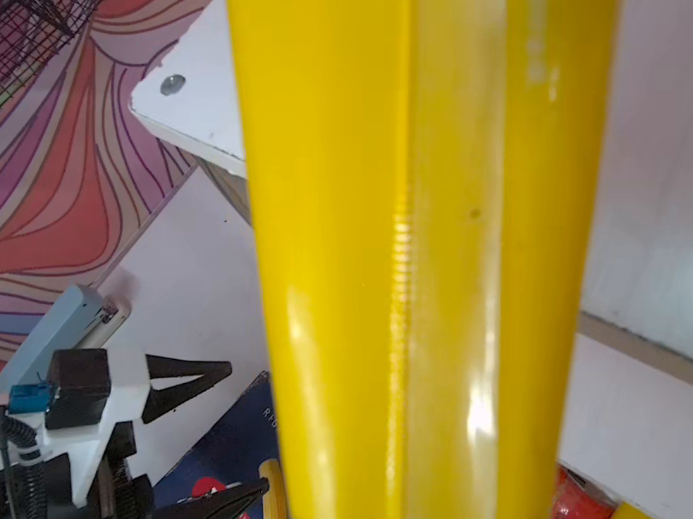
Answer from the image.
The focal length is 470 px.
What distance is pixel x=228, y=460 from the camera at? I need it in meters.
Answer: 0.443 m
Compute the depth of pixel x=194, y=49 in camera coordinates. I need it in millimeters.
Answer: 238 mm
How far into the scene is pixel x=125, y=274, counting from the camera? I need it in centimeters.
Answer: 66.1 cm
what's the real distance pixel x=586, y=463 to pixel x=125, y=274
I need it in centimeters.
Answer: 57.7 cm
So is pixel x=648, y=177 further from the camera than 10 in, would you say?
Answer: No
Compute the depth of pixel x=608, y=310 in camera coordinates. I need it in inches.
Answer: 5.1 in
